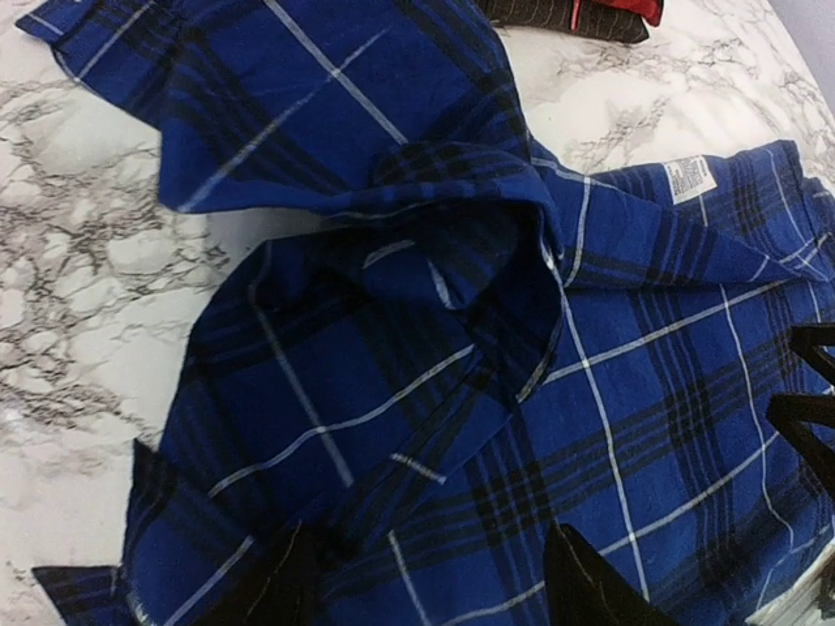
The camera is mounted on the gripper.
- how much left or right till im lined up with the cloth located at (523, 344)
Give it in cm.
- 3.9 cm right
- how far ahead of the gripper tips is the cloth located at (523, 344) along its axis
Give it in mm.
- 97 mm
